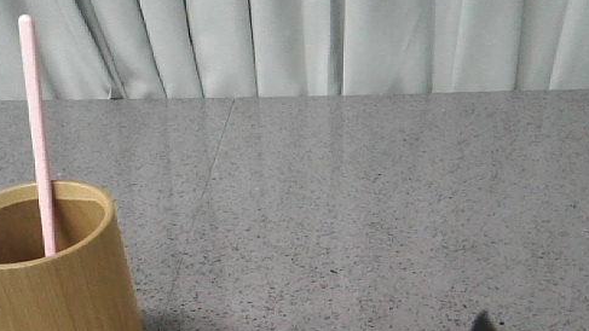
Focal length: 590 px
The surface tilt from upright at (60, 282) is 1 degree.
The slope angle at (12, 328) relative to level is 90 degrees.
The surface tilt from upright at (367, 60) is 3 degrees.
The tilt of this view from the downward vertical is 62 degrees.
